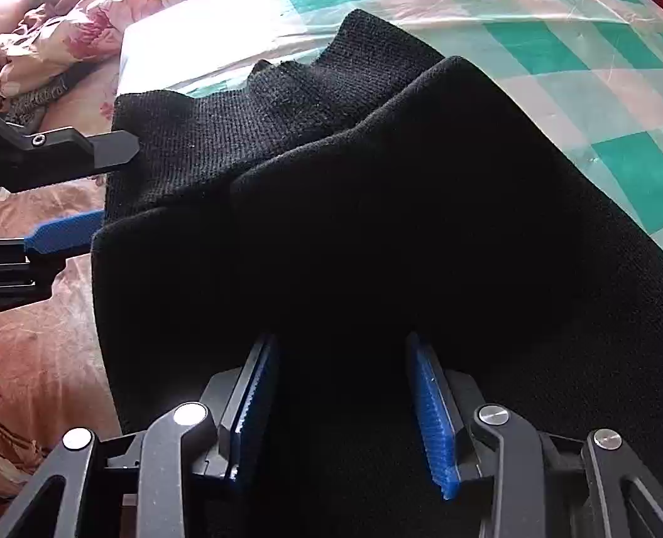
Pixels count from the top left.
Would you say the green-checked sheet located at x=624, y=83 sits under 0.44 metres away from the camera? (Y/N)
Y

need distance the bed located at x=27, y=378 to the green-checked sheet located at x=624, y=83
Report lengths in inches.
22.3

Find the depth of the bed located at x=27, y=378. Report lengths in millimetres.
285

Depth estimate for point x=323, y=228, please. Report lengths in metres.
0.112

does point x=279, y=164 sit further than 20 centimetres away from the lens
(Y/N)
N

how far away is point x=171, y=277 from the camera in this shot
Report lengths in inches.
4.5

